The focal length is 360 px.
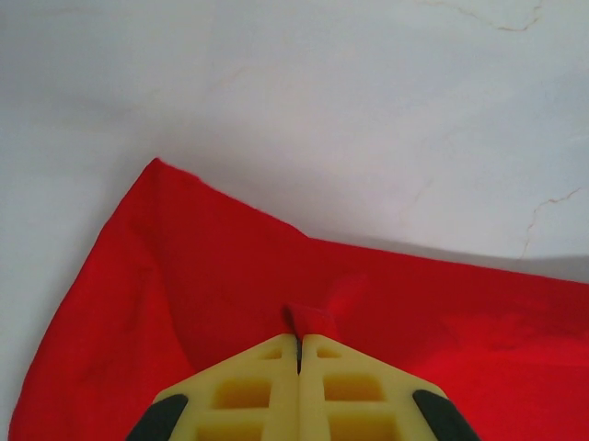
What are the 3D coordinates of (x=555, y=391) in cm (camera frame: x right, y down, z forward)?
(22.8, 15.1, 31.3)

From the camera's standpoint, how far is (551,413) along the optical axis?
31.0cm

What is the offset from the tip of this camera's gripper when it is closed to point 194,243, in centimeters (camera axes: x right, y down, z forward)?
(-6.2, -2.1, 12.3)

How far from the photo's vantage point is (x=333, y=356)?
0.260 ft

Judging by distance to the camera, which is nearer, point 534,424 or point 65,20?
point 65,20

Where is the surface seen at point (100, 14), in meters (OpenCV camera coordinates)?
(-0.120, -0.127, 0.221)

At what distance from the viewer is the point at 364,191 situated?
27.4 cm

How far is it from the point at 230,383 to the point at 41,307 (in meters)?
0.181

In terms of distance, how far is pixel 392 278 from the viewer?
0.887 feet

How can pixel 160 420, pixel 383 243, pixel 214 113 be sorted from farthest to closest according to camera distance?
1. pixel 383 243
2. pixel 214 113
3. pixel 160 420

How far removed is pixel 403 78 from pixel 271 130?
0.409 ft

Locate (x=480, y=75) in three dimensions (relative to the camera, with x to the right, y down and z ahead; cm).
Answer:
(16.8, -13.0, 32.4)

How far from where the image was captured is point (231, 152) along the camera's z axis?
0.241 meters

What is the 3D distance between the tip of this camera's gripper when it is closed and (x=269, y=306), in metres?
0.136

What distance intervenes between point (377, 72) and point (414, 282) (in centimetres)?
16.8

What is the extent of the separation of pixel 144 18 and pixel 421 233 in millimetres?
249

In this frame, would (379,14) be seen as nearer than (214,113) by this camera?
No

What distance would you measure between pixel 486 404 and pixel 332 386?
291 millimetres

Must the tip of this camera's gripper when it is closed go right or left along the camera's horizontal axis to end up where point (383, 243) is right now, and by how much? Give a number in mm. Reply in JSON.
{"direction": "right", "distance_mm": 66}

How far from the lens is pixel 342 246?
26.0 centimetres

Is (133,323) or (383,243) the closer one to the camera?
(133,323)

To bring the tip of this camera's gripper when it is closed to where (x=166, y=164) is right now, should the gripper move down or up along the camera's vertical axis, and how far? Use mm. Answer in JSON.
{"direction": "up", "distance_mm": 68}

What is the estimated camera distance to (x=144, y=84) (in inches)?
8.90

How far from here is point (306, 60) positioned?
0.871 ft

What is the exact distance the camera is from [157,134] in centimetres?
22.6

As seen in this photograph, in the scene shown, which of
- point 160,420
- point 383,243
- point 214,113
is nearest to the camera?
point 160,420

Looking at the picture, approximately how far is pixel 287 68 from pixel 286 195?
92mm
